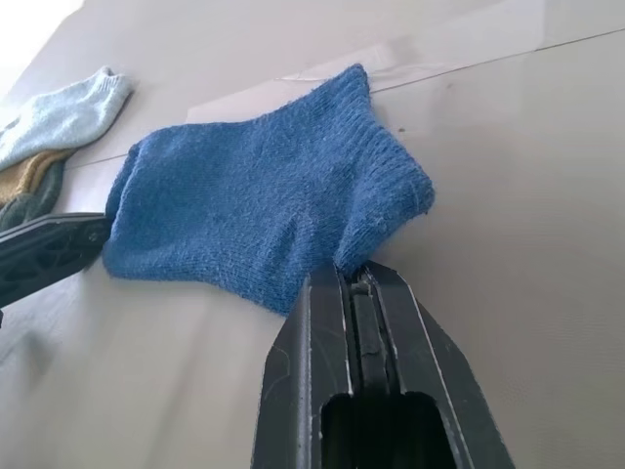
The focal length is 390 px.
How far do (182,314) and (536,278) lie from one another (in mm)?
112

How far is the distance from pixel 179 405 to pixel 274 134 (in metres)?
0.100

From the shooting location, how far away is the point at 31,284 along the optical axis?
0.173 meters

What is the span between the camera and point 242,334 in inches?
4.65

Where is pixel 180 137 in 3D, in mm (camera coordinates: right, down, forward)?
(-57, -43, 170)

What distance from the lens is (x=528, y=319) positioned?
0.277 feet

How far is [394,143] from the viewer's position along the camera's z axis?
108mm

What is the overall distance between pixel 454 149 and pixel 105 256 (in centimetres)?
14.9

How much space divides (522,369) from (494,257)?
1.04 inches

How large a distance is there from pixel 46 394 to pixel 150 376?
6.4cm

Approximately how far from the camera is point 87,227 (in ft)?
0.600

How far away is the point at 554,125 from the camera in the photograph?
105 mm

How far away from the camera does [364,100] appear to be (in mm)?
130

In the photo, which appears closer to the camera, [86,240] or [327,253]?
[327,253]

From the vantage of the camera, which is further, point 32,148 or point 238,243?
point 32,148

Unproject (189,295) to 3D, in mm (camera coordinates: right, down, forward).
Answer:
(-44, 22, 141)

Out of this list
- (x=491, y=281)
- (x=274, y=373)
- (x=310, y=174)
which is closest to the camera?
(x=274, y=373)

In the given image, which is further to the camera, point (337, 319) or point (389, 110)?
point (389, 110)

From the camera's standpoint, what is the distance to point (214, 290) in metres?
0.134

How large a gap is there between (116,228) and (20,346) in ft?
0.279

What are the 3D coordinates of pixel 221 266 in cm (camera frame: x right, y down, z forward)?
(-2.9, 1.0, 12.7)

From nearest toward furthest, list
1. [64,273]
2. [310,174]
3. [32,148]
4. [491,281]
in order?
1. [491,281]
2. [310,174]
3. [64,273]
4. [32,148]

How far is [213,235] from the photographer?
0.455 feet
